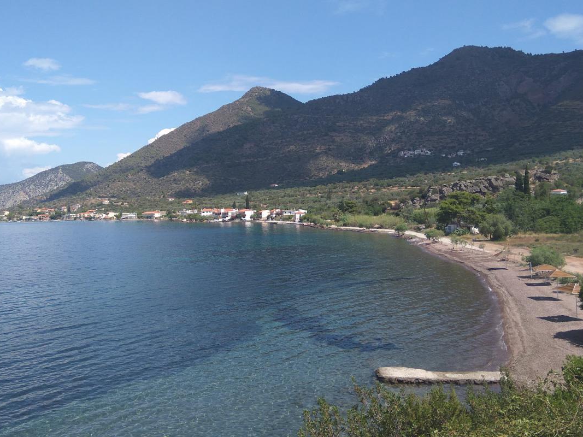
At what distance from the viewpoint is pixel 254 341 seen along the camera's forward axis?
70.5ft

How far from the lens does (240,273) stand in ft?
136

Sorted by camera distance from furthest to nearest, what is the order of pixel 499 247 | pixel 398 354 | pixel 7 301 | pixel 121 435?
pixel 499 247 → pixel 7 301 → pixel 398 354 → pixel 121 435

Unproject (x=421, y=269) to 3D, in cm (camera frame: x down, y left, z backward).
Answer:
(480, -1229, -4216)

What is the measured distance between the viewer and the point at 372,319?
25.0 m

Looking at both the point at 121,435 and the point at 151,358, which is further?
the point at 151,358

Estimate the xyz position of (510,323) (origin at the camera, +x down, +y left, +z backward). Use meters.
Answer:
(5.55, -11.49, -23.57)

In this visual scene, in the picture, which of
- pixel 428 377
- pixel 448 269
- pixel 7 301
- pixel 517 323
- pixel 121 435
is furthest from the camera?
pixel 448 269

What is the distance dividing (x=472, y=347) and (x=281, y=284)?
17670mm

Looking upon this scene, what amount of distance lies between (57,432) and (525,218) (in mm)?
61769

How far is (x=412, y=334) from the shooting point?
72.9ft

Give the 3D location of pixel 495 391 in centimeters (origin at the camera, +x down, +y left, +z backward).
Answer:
(602, -709, -1554)

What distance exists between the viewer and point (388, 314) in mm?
25942

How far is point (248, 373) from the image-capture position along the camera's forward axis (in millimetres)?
17454

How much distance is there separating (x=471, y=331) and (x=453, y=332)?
95 centimetres

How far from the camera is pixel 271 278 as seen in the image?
38.3 meters

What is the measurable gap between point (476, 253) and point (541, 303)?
78.8ft

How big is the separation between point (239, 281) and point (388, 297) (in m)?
13.3

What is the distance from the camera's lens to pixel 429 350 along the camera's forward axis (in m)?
19.9

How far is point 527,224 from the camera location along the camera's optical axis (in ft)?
198

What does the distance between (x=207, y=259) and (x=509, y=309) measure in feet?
109

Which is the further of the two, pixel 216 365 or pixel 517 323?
pixel 517 323

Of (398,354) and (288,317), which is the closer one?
(398,354)
